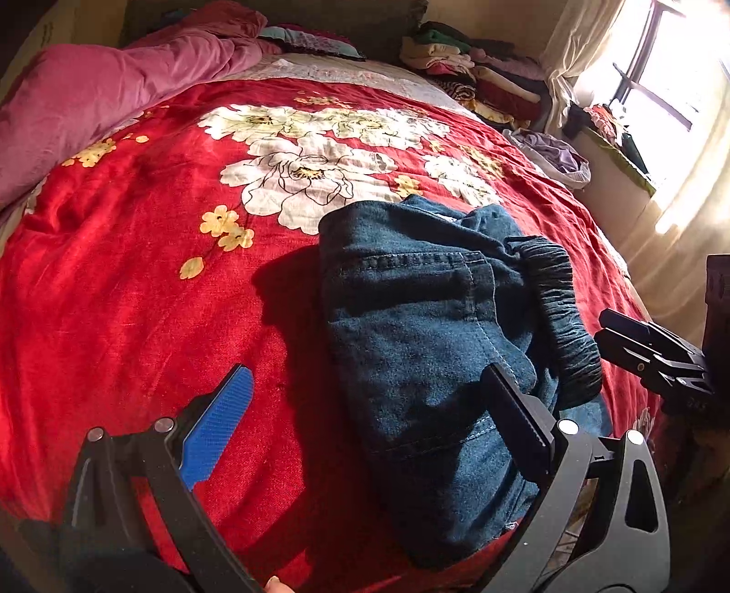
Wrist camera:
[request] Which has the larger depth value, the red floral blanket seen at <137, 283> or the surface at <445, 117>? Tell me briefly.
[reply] Probably the surface at <445, 117>.
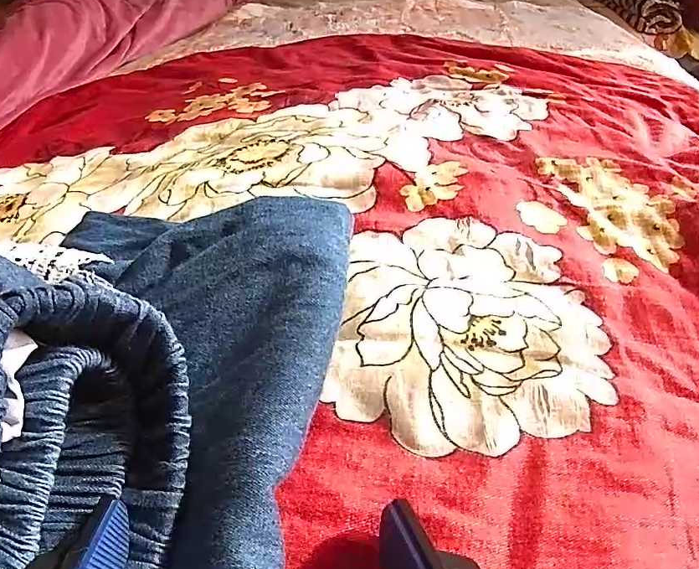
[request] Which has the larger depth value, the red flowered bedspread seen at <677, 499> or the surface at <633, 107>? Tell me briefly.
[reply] Probably the surface at <633, 107>.
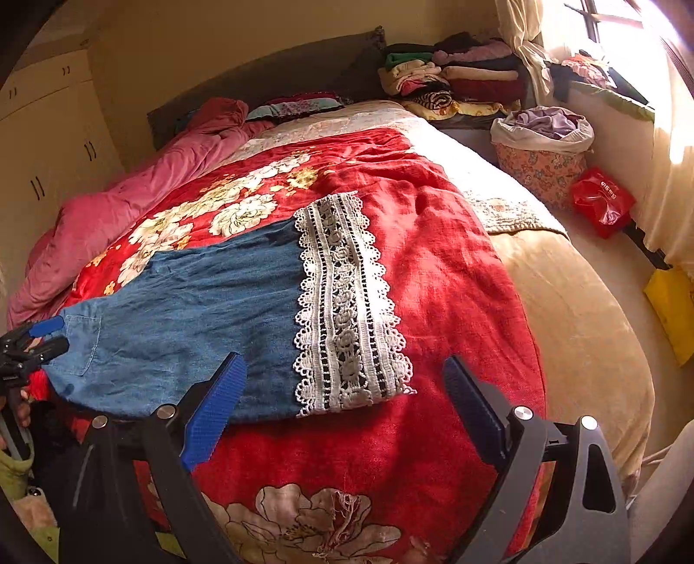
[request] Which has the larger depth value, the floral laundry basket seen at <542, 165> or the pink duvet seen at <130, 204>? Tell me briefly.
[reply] Probably the floral laundry basket.
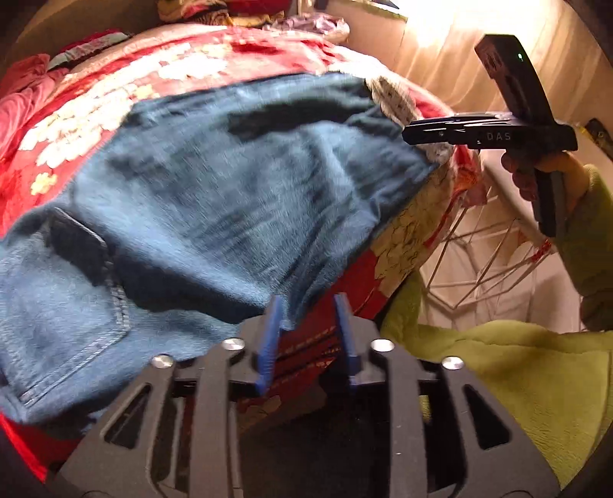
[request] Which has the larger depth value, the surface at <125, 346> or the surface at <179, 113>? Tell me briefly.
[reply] Probably the surface at <179, 113>.
